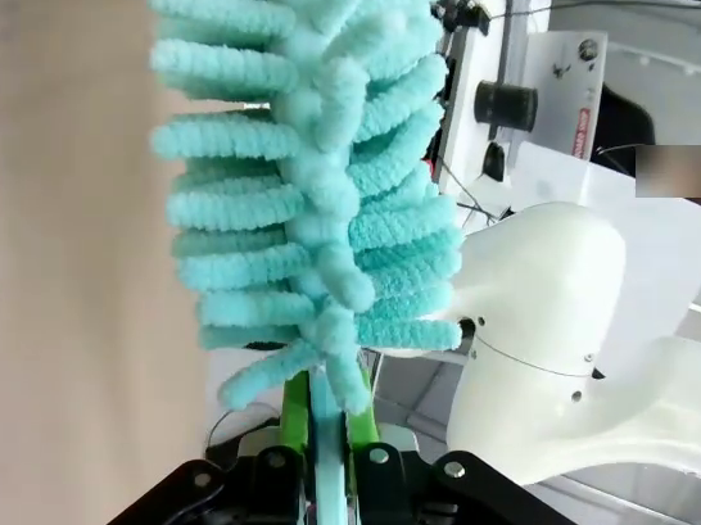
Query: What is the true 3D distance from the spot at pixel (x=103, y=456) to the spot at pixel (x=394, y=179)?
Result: 27.9 centimeters
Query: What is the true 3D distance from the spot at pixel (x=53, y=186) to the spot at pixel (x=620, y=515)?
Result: 340.1 centimeters
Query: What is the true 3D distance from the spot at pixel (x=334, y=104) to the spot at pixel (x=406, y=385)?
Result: 298.2 centimeters
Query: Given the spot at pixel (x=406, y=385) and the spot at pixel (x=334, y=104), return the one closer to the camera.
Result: the spot at pixel (x=334, y=104)
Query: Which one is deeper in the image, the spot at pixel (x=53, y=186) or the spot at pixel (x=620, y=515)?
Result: the spot at pixel (x=620, y=515)
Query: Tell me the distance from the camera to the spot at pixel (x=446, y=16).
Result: 69.4 centimeters
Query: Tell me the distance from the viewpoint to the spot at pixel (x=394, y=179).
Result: 10.5 centimeters
